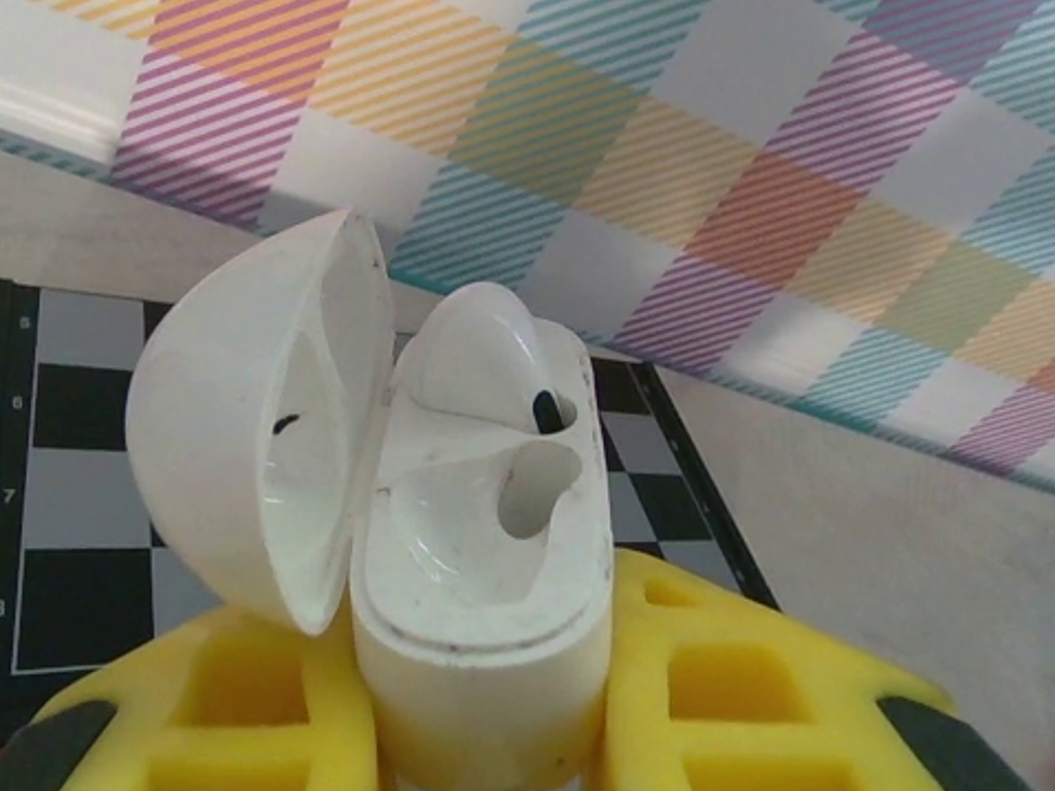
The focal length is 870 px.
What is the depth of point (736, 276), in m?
0.598
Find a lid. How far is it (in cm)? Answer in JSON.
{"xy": [260, 377], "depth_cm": 5.9}
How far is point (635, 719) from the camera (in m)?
0.058
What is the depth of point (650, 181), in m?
0.540
